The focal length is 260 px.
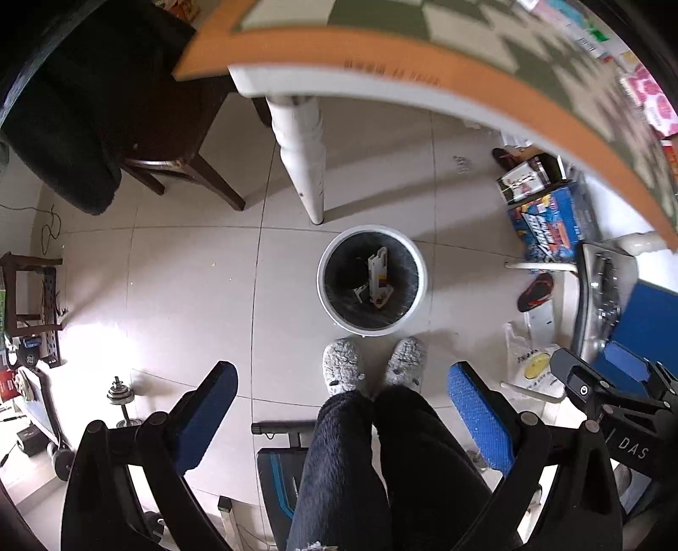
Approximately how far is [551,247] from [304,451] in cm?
108.5

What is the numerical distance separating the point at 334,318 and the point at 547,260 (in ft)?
2.597

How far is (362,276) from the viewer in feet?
2.353

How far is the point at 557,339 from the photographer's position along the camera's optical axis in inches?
32.78

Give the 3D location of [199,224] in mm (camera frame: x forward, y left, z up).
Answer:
(797, 498, 226)

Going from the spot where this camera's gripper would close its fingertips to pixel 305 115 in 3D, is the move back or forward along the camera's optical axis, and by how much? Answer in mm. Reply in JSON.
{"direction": "forward", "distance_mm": 119}

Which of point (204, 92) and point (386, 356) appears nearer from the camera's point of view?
point (204, 92)

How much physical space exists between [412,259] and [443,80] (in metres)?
0.469

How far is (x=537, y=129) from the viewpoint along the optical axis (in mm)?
132

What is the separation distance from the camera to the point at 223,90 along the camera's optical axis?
0.409 meters

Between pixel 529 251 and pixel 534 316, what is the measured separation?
263mm

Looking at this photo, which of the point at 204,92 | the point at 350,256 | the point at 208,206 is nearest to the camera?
the point at 204,92

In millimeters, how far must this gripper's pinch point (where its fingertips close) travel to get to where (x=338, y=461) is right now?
373

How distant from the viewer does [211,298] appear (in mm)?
797

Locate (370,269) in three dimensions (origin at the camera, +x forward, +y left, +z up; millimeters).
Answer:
(646, -73, 47)

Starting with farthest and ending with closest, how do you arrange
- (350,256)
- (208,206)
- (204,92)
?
(208,206), (350,256), (204,92)

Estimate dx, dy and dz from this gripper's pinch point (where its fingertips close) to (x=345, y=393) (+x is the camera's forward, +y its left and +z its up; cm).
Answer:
(56.8, -1.4, -26.5)

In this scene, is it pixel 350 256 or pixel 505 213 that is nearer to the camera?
pixel 350 256

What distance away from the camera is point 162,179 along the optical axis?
789 millimetres

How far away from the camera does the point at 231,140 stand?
31.58 inches

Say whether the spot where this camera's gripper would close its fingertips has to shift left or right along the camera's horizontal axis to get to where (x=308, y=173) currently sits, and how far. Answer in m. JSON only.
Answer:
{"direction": "left", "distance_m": 0.053}

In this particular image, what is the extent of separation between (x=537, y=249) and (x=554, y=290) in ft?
0.861

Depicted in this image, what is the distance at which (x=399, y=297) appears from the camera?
0.655 metres

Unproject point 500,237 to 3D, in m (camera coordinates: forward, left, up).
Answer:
(0.836, -0.603, 0.192)

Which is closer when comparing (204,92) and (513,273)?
(204,92)

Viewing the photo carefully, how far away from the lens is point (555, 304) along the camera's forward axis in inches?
33.09

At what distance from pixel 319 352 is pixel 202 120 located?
722 mm
